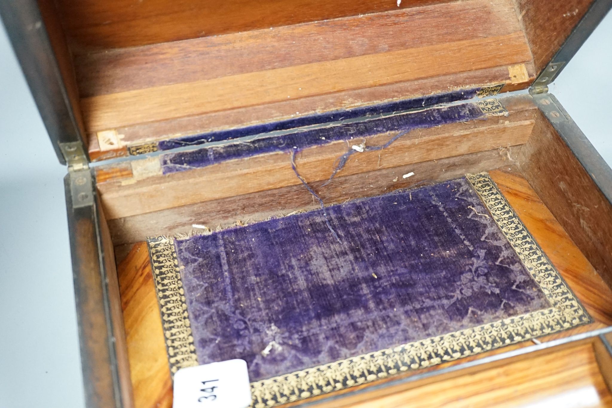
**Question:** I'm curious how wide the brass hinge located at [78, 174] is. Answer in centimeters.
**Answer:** Roughly 1.1 centimeters.

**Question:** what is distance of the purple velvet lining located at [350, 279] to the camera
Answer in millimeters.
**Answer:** It's roughly 433 millimeters from the lens.

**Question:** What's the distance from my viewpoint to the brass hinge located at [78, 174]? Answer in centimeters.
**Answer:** Maybe 40.8 centimeters.

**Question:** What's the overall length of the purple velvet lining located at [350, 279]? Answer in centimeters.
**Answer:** Roughly 17.9 centimeters at its longest.

